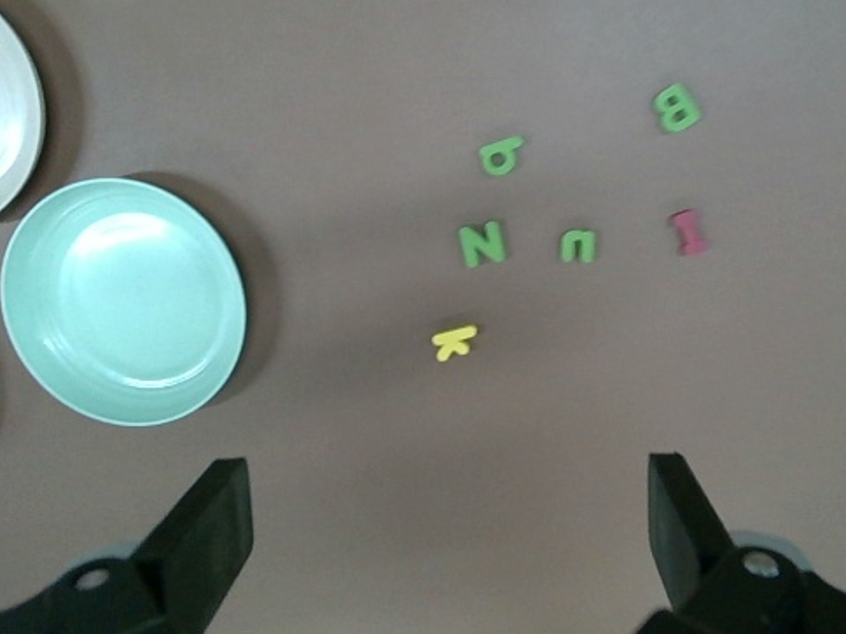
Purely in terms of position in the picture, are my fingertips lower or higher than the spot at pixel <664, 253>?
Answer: In the picture, the fingertips appear lower than the spot at pixel <664, 253>.
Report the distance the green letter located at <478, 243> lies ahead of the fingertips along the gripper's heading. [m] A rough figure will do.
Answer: Around 0.35 m to go.
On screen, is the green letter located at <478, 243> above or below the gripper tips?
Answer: In the shot, the green letter located at <478, 243> is above the gripper tips.
